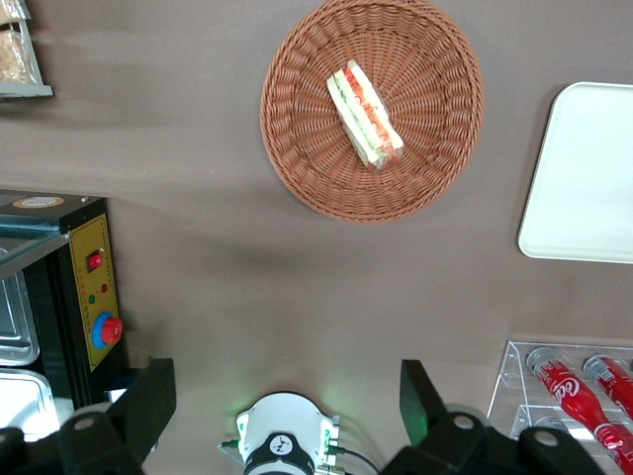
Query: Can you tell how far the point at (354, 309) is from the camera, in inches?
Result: About 27 in.
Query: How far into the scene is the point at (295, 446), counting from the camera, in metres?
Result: About 0.63 m.
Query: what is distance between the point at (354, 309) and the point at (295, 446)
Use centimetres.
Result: About 25 cm.
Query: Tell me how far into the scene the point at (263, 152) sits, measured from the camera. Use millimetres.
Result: About 579 mm.
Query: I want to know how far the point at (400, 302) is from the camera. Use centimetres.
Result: About 67 cm.
